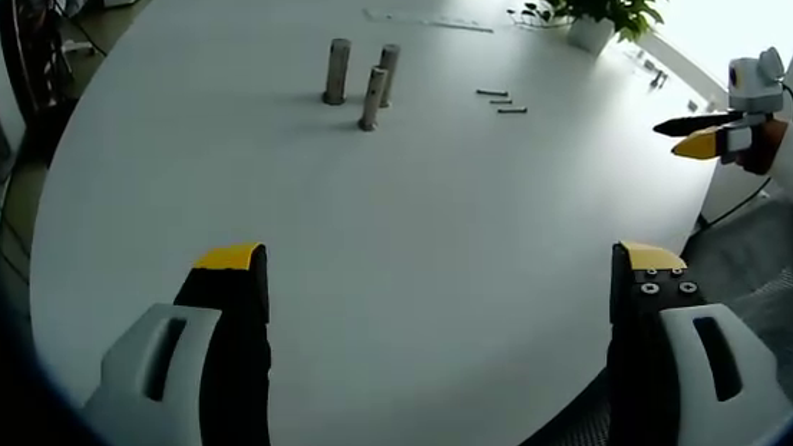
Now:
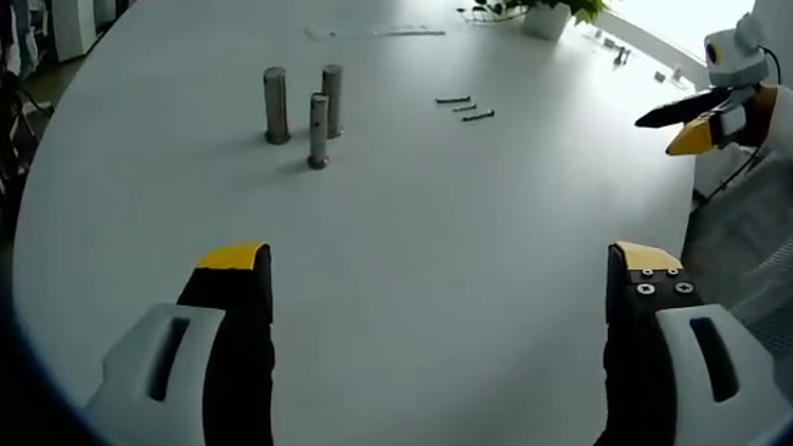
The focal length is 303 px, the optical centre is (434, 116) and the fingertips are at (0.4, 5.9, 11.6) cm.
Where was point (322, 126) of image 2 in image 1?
[377, 94]
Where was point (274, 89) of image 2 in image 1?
[338, 58]
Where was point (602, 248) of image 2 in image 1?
[606, 251]
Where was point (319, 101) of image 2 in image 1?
[379, 72]
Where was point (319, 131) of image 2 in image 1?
[373, 98]
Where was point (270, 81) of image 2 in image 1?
[336, 49]
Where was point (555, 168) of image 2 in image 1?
[576, 172]
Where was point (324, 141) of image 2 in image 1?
[376, 108]
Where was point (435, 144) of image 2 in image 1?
[471, 130]
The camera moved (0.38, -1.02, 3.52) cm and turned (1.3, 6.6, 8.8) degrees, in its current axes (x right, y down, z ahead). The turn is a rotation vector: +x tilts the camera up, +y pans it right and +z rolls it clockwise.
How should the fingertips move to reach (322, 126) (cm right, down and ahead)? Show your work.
In image 1: (377, 94)
Lens distortion: too large to triangulate
Depth by eye ≈ 21.7 cm
Right of the camera ≈ -8.4 cm
Down from the camera ≈ 0.7 cm
From the fingertips = (right, down, depth) - fingertips = (-8.4, 0.7, 21.7) - (0.4, 5.9, 11.6) = (-8.8, -5.2, 10.1) cm
If I closed now, would that point be between the fingertips? no
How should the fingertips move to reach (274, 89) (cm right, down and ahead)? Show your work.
In image 1: (338, 58)
Lens distortion: too large to triangulate
Depth by eye ≈ 21.9 cm
Right of the camera ≈ -12.9 cm
Down from the camera ≈ -2.2 cm
From the fingertips = (right, down, depth) - fingertips = (-12.9, -2.2, 21.9) - (0.4, 5.9, 11.6) = (-13.3, -8.1, 10.3) cm
If I closed now, would that point be between the fingertips? no
